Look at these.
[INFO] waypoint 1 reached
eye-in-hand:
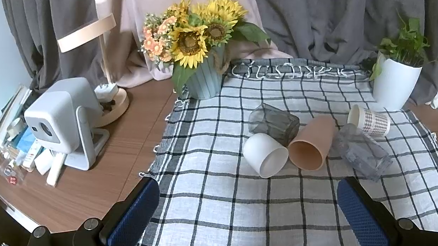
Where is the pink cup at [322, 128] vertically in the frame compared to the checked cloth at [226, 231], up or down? up
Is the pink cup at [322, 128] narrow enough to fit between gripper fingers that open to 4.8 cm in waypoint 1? nope
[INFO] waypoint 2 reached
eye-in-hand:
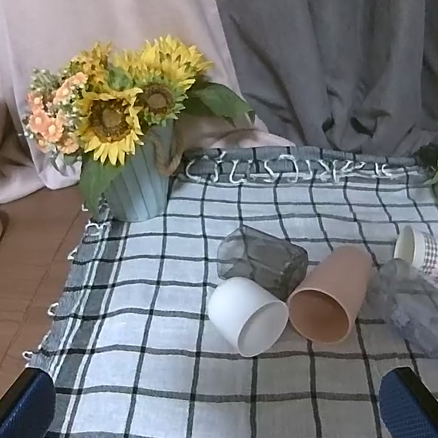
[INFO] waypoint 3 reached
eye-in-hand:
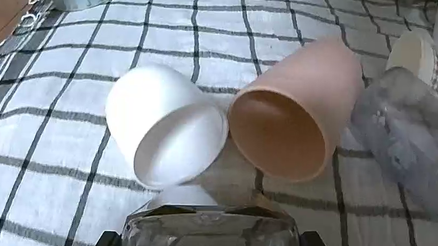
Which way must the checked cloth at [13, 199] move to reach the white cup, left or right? right
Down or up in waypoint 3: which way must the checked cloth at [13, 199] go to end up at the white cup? up
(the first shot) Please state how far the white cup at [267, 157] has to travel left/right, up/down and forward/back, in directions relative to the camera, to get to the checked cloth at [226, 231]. 6.8 cm to the left, 11.5 cm down and 5.1 cm back
